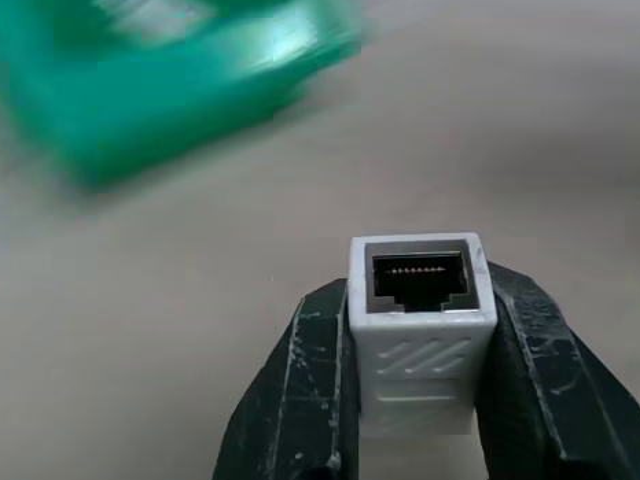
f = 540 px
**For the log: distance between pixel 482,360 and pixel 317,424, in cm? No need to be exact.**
3cm

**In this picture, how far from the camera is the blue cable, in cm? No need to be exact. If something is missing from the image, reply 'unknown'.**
unknown

